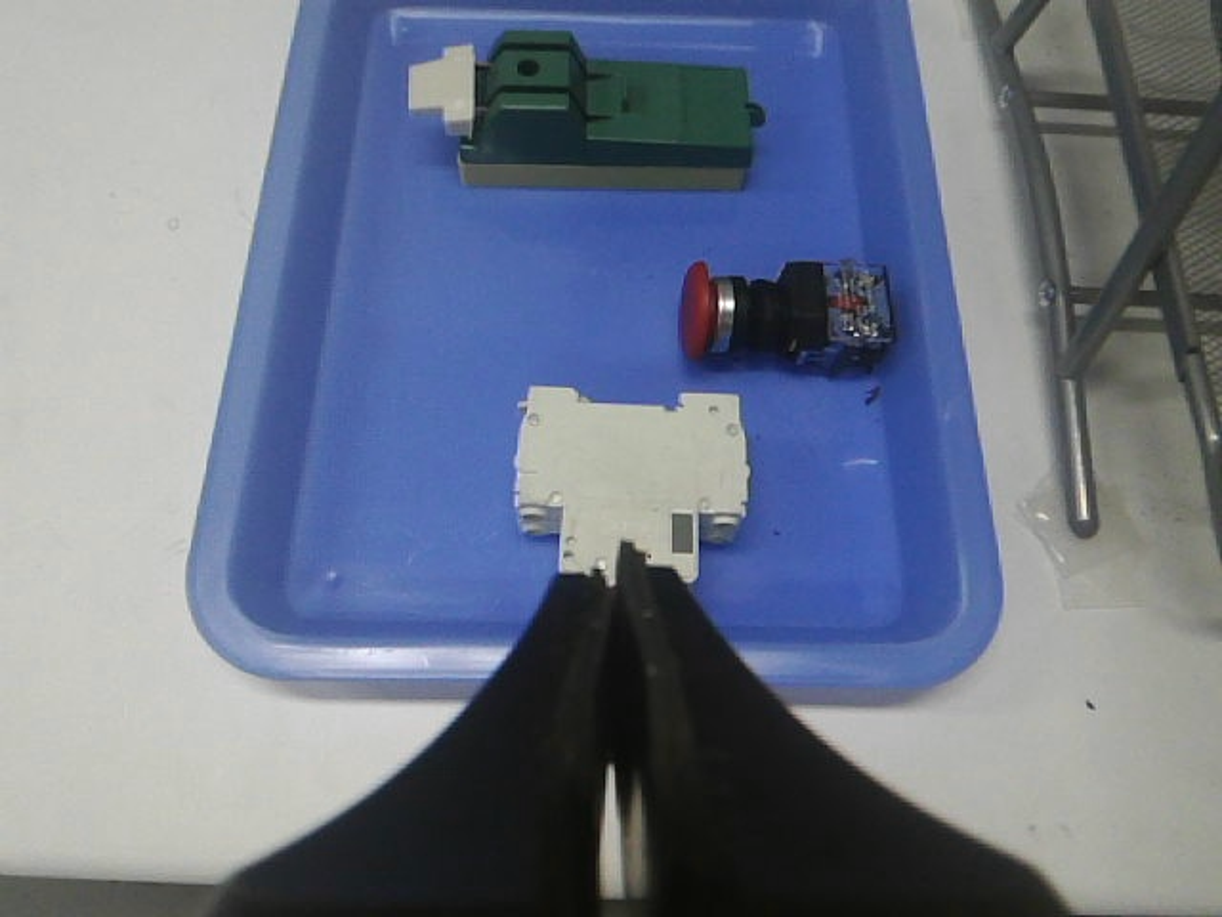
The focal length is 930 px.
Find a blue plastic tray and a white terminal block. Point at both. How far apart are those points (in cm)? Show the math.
Blue plastic tray: pixel (384, 633), depth ≈ 30.1 cm
White terminal block: pixel (631, 488), depth ≈ 30.7 cm
Difference in the image plane ≈ 9.1 cm
Depth difference = 30.7 - 30.1 = 0.6 cm
Total distance = sqrt(difference in the image plane^2 + depth difference^2) = sqrt(9.1^2 + 0.6^2) = 9.1 cm
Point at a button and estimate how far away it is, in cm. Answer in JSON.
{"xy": [787, 316], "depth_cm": 34.6}
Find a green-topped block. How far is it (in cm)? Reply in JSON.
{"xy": [602, 119], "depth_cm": 37.7}
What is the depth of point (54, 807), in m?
0.298
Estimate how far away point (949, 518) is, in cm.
31.5
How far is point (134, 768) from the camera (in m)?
0.304
